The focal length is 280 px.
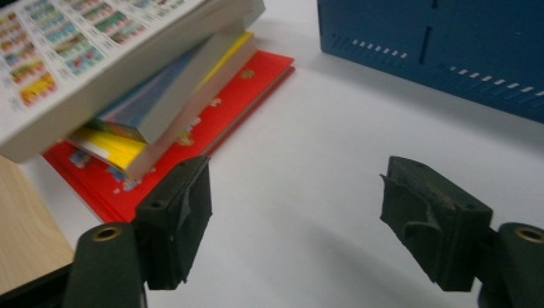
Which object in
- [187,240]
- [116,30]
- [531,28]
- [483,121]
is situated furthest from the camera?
[116,30]

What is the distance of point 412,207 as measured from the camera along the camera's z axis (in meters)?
0.082

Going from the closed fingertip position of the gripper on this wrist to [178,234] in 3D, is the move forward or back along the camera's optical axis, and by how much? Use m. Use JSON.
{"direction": "back", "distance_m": 0.042}

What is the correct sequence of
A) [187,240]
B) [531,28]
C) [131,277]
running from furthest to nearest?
1. [531,28]
2. [187,240]
3. [131,277]

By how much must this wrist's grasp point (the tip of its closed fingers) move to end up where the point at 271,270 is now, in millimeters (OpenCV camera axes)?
(-9, 49, 26)

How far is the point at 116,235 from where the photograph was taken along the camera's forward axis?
0.208 feet

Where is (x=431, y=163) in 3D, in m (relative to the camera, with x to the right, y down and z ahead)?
(0.089, 0.005, 0.155)

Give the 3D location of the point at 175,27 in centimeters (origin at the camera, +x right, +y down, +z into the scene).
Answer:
(-6.3, -8.4, 18.1)

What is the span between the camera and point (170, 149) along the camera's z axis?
186mm

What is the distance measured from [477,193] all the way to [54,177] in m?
0.276

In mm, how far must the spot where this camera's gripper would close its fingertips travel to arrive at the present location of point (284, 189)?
53

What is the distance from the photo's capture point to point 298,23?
0.274 m

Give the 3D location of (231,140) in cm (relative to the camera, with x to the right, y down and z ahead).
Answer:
(-2.8, -1.0, 19.6)

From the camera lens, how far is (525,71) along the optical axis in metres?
0.143

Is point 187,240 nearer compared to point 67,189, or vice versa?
point 187,240

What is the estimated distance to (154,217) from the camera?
6.6 cm

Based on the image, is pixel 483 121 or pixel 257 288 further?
pixel 483 121

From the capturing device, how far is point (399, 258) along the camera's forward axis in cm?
13.0

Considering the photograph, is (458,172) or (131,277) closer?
(131,277)

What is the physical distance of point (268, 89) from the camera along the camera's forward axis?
0.221 m

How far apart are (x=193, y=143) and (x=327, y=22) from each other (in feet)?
0.449

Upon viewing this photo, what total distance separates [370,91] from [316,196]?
3.60 inches

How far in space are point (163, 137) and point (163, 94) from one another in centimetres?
2.8

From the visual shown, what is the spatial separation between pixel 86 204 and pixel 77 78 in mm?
82

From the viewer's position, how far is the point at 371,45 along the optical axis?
0.200 m

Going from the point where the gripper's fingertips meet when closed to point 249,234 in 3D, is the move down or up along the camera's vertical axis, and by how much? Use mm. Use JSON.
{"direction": "down", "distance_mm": 35}

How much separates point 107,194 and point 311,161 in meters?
0.129
